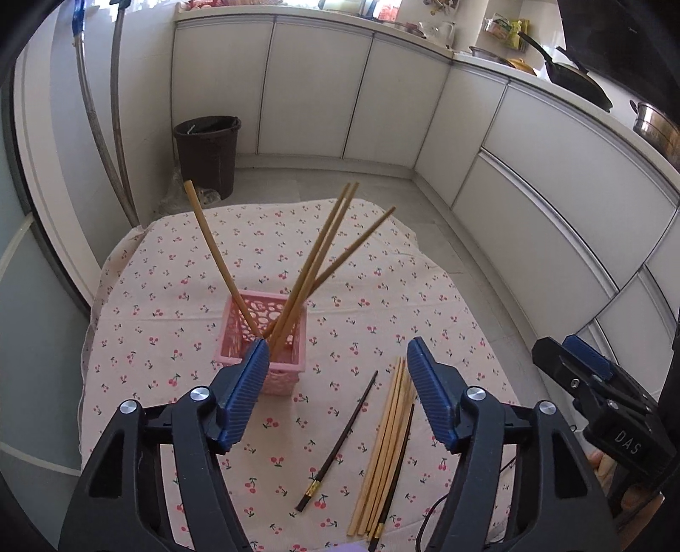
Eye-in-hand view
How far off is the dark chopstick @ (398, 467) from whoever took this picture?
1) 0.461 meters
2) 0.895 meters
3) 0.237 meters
3) 0.237 meters
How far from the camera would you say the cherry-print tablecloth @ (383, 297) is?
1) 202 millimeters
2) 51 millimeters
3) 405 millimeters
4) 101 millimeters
3) 405 millimeters
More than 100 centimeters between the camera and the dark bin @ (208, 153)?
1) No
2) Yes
1) No
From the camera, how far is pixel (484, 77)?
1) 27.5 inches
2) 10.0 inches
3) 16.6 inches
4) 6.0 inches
1) 27.5 inches
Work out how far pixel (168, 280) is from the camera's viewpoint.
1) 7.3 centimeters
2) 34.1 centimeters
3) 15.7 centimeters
2) 34.1 centimeters
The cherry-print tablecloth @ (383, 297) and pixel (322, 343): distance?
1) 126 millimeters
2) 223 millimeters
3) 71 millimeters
1) 126 millimeters
